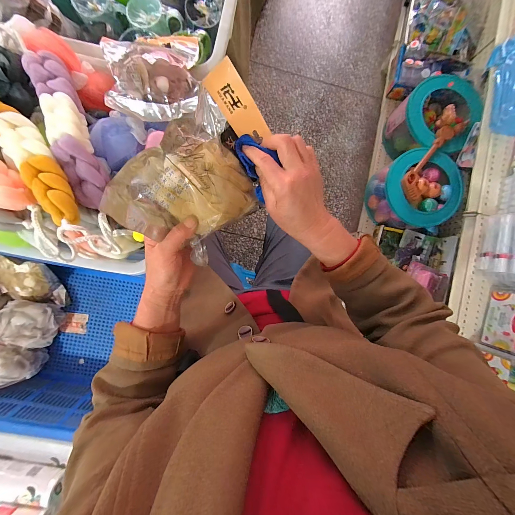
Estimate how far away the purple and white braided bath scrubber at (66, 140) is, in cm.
36.2
